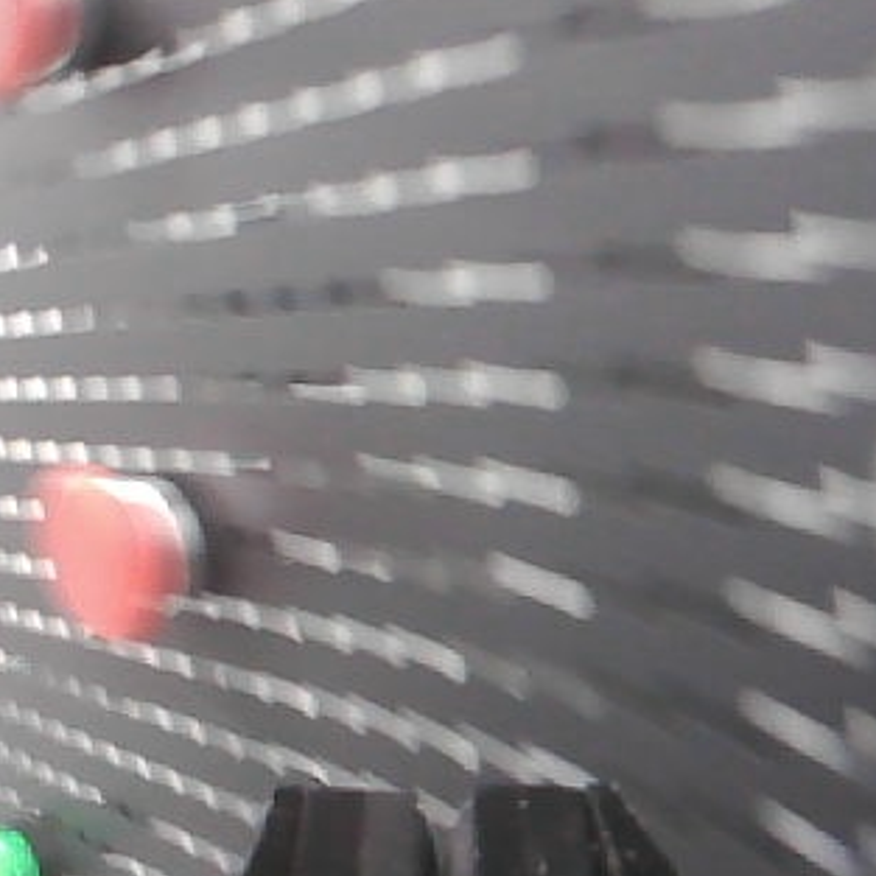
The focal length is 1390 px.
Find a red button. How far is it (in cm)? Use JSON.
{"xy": [116, 535], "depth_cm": 32.3}
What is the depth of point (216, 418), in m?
0.301
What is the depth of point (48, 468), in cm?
37.3
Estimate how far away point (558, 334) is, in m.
0.215
